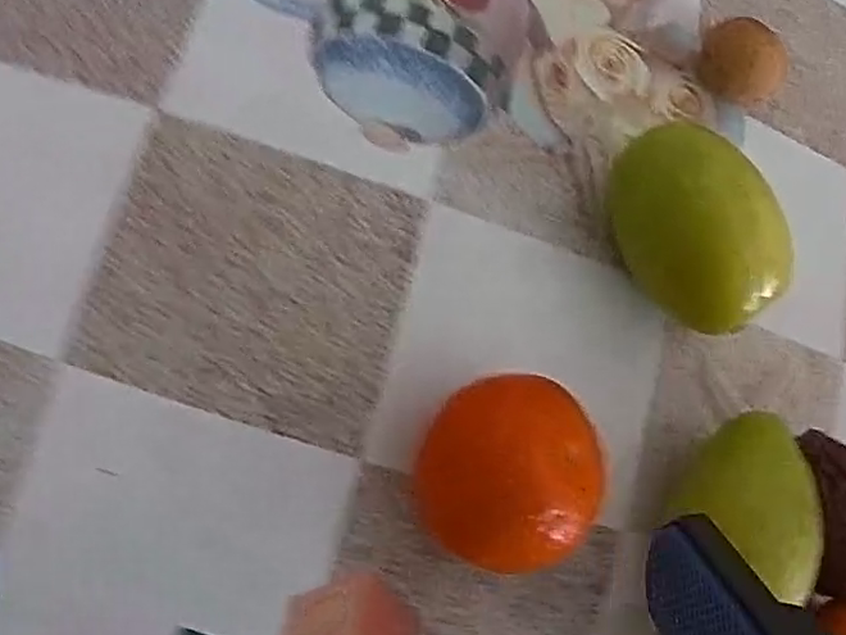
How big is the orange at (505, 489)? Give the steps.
True size: about 3.7 cm
Edges: (475, 567), (549, 380)
Apparent size = sqrt((549 - 475)^2 + (567 - 380)^2) = 201 px
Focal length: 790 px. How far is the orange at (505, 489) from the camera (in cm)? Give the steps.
Distance = focal length * true size / apparent size = 790 * 3.7 / 201 = 14.5 cm
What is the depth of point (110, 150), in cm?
16.8
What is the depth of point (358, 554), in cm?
15.5
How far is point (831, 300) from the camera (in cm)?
18.9
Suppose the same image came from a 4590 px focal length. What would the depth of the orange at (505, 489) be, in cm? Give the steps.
Distance = focal length * true size / apparent size = 4590 * 3.7 / 201 = 84.5 cm
